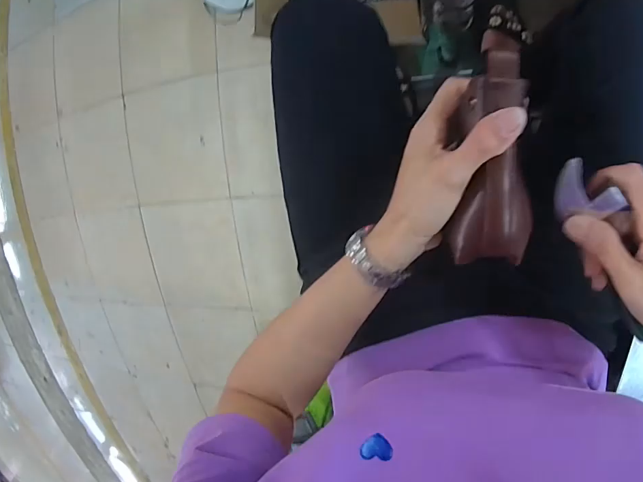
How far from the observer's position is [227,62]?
1119 millimetres

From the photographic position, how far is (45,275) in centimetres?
172.9

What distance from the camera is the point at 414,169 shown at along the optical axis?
28.1 cm

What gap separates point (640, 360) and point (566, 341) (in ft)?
0.510

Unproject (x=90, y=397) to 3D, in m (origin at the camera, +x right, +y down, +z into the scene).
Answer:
(-1.393, 0.823, 2.028)

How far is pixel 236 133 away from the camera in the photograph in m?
1.206

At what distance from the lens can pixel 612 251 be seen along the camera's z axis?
0.217m

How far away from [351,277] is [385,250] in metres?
0.046

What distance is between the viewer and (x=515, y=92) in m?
0.233

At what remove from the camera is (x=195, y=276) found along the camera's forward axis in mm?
1482

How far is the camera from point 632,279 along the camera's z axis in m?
0.201

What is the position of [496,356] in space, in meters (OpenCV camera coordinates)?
(0.140, 0.093, 0.308)

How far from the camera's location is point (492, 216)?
250 mm

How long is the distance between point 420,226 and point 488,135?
0.079 m

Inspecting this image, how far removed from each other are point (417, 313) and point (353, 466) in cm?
26.4

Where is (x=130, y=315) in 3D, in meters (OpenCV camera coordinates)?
(-0.841, 0.288, 1.656)

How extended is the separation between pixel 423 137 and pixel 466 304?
209 mm
